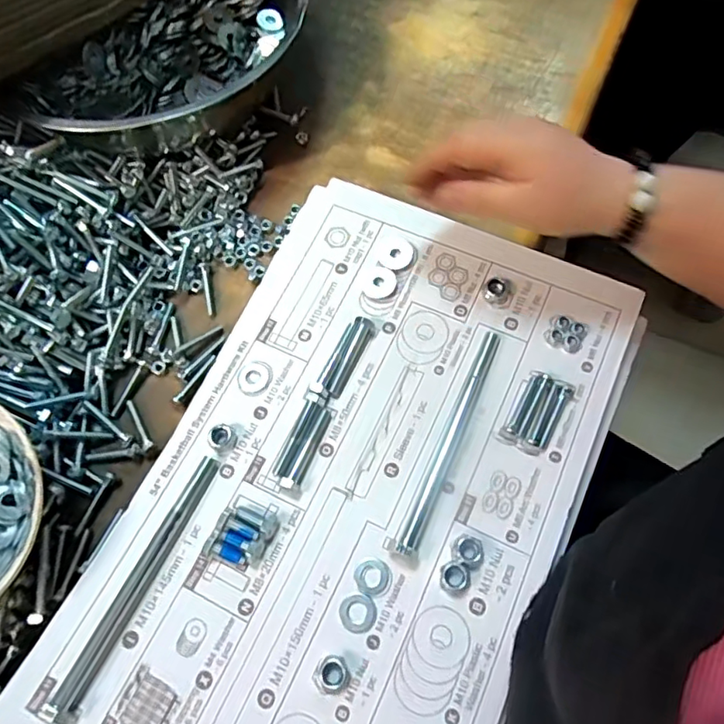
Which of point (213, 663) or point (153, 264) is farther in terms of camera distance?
point (153, 264)

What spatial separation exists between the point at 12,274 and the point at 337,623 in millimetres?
298

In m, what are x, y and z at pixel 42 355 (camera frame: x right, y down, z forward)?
(-0.213, -0.004, 0.373)

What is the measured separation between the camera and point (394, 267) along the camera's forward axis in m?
0.39

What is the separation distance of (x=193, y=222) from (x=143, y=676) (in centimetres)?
30.6

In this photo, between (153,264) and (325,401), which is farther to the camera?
(153,264)

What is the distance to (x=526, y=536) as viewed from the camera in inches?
12.65

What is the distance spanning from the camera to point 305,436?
345mm

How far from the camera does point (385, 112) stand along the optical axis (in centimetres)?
48.1

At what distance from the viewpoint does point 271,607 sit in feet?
1.03

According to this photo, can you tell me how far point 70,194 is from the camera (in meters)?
0.40

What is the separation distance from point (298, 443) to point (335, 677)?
0.13 m

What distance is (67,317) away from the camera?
380 millimetres

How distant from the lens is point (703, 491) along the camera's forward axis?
219 millimetres

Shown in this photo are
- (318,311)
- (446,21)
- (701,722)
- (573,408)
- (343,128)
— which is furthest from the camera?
(446,21)

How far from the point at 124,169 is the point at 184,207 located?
5.2cm

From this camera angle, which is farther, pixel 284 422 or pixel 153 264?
pixel 153 264

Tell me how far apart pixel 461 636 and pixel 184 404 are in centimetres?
22.6

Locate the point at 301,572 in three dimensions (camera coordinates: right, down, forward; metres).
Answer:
(-0.035, 0.120, 0.320)

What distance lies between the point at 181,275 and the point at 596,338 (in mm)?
296

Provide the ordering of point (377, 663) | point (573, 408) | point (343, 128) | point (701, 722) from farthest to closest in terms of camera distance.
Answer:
point (343, 128) → point (573, 408) → point (377, 663) → point (701, 722)

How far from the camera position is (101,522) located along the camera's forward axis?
36.0 centimetres

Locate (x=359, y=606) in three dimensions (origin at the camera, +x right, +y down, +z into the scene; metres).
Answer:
(-0.002, 0.136, 0.311)
